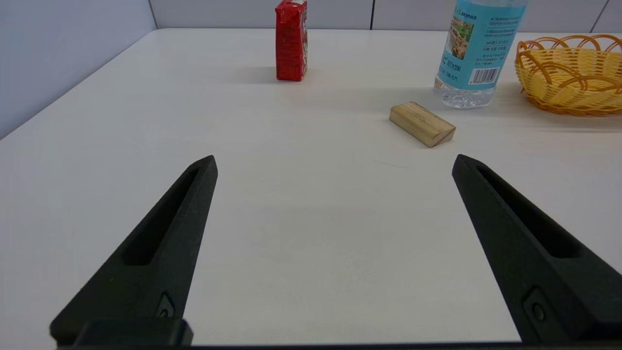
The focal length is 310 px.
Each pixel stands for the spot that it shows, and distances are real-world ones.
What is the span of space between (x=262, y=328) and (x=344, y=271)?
5.9 centimetres

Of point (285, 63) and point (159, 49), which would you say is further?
point (159, 49)

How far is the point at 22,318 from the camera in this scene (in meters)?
0.172

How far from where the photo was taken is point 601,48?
0.411 metres

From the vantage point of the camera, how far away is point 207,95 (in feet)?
1.252

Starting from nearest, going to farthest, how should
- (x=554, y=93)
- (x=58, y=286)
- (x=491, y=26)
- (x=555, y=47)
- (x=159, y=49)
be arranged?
(x=58, y=286), (x=491, y=26), (x=554, y=93), (x=555, y=47), (x=159, y=49)

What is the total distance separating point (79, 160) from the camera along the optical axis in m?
0.280

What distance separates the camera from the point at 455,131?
1.060 ft

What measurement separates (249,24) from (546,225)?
2.057ft

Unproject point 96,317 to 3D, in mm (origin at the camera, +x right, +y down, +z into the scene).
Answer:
(-42, 27, 60)

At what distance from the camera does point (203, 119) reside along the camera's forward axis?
336mm

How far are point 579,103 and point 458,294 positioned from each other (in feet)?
0.941

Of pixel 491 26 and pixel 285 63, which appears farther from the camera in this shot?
pixel 285 63

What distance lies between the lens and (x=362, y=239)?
21.6cm

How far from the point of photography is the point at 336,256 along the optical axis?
0.205 metres

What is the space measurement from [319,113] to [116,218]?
0.218 m

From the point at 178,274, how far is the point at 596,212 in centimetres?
29.3

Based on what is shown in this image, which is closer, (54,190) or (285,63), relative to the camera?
(54,190)

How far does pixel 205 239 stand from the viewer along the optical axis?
0.215 meters

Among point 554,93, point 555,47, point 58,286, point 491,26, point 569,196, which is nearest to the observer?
point 58,286

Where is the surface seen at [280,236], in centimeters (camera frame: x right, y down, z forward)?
(-2.5, 3.9, 21.8)

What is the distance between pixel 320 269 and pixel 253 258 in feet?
0.145

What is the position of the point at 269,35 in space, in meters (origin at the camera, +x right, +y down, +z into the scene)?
(-0.084, -0.261, 0.567)
